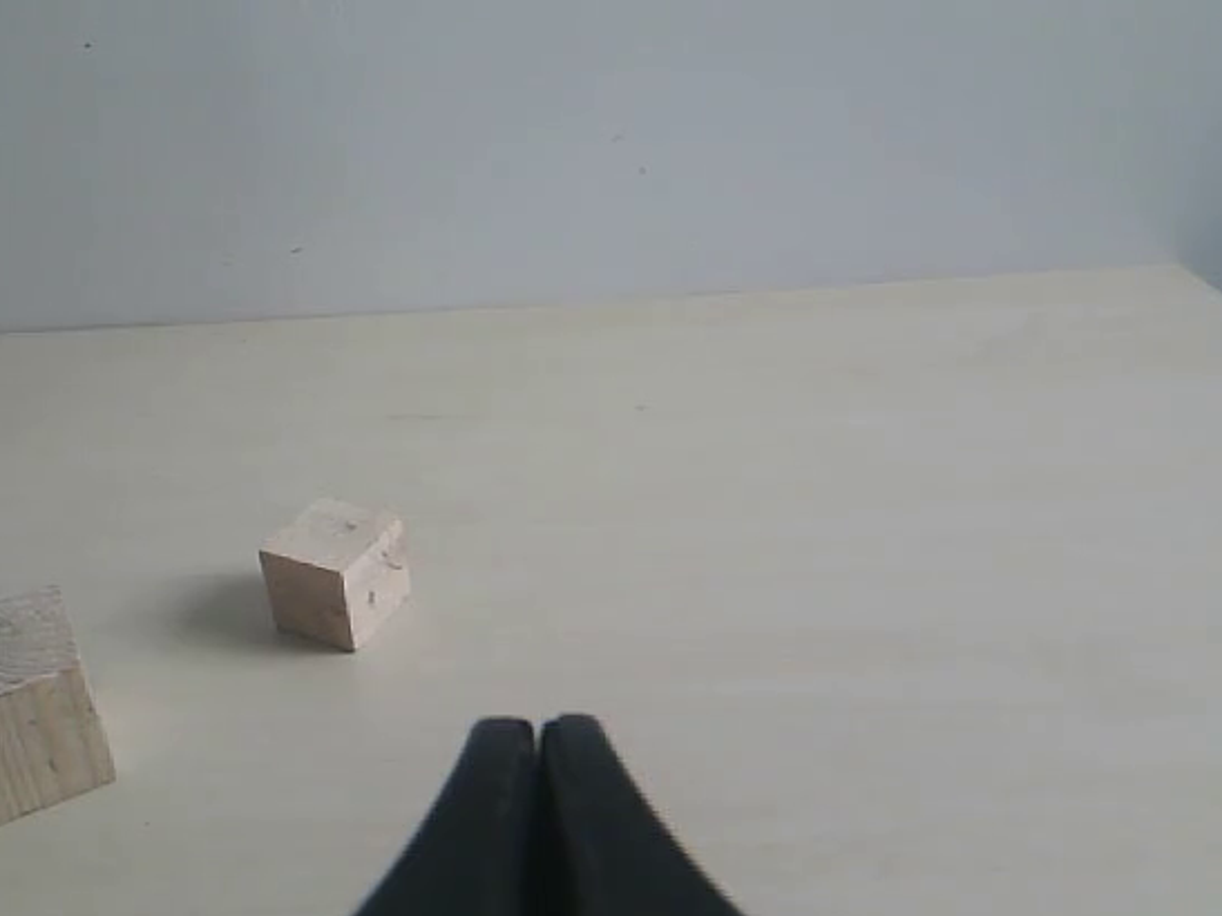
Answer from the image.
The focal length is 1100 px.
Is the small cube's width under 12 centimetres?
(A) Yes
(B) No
(A)
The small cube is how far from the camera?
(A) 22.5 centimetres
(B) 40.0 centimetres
(B)
